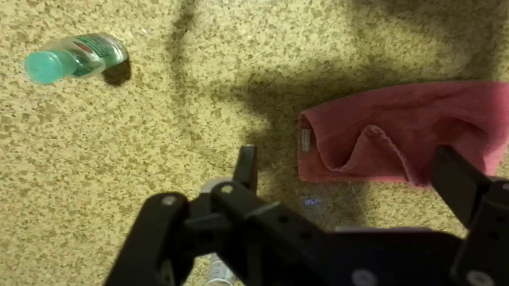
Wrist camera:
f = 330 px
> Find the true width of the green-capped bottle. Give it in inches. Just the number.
1.4
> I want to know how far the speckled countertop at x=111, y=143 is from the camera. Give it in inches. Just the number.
14.6
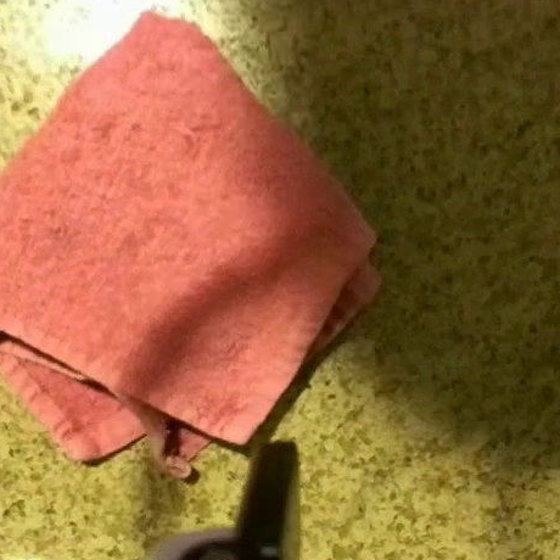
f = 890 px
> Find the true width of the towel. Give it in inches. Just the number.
6.2
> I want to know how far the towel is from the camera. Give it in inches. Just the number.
13.6
